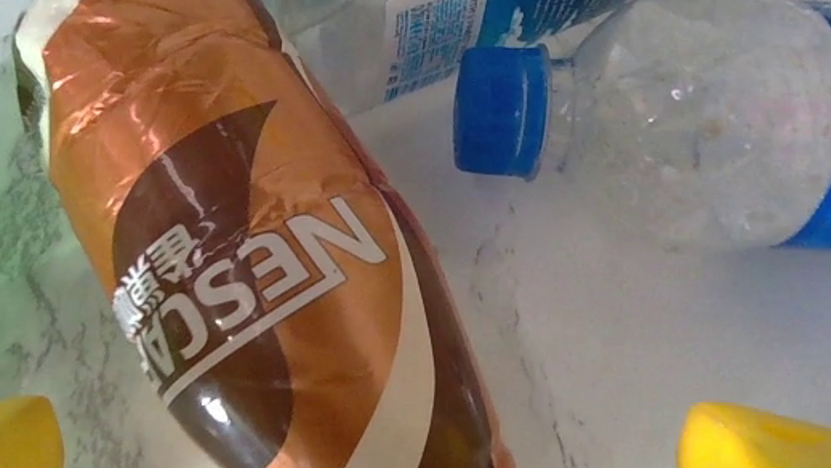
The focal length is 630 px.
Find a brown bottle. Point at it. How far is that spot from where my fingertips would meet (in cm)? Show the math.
Where the fingertips would meet: pixel (370, 433), depth ≈ 9.3 cm
Brown bottle: pixel (272, 330), depth ≈ 8.7 cm
Ahead = object depth − fingertip depth = 8.7 − 9.3 = -0.6 cm
Right of the fingertips ≈ -1.4 cm
Down from the fingertips ≈ -1.6 cm
Distance = √(ahead² + right² + down²) = √((-0.6)² + (-1.4)² + (-1.6)²) = 2.2 cm
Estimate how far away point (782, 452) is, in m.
0.073
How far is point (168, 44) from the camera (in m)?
0.105
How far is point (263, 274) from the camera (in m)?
0.089
